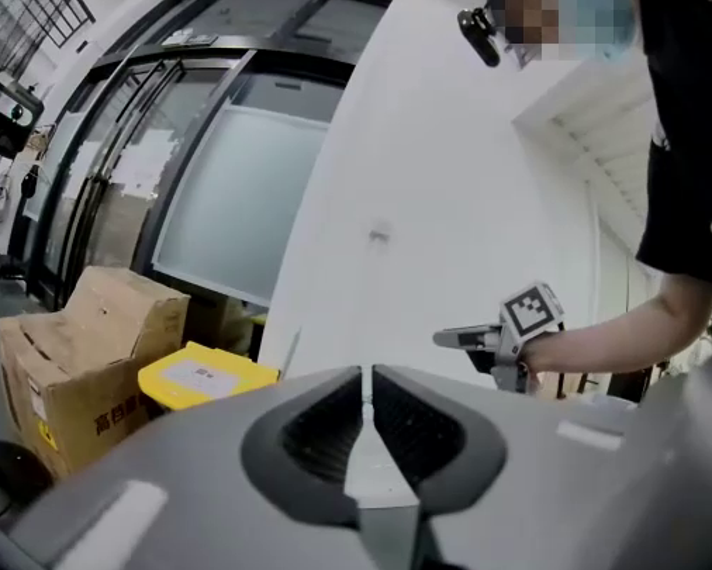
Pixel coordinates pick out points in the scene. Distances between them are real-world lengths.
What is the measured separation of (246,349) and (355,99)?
6.462 feet

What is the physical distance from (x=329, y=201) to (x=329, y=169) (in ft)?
0.508

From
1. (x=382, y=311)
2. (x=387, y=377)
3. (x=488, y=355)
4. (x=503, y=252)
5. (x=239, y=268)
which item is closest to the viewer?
(x=387, y=377)

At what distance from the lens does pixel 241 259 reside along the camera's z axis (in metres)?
1.153

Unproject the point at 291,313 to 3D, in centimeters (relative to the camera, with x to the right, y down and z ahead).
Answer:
(-25.8, 11.6, 84.1)

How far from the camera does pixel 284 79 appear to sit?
1.228 m

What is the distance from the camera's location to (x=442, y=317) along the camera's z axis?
0.972 m

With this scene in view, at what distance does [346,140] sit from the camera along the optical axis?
0.888m

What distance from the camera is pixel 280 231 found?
46.37 inches

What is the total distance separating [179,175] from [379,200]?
1.272 metres

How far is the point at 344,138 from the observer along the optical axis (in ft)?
2.879

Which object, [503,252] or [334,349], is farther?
[503,252]

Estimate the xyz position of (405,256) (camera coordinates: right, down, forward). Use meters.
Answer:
(0.227, -0.127, 0.941)

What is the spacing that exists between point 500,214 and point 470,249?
1.081ft

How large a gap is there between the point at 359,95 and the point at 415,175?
0.560 metres

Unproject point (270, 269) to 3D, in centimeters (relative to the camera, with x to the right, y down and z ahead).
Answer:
(-49.1, -8.5, 117.8)

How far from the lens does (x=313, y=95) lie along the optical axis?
1.256 metres

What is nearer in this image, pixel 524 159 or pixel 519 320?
pixel 519 320

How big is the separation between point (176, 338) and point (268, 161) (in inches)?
44.72

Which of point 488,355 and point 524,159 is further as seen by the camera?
point 524,159

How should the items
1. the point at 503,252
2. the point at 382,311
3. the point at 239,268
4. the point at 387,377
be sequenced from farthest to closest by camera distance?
the point at 239,268
the point at 503,252
the point at 382,311
the point at 387,377

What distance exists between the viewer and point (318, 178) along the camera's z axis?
85.8cm

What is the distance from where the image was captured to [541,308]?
0.762 feet
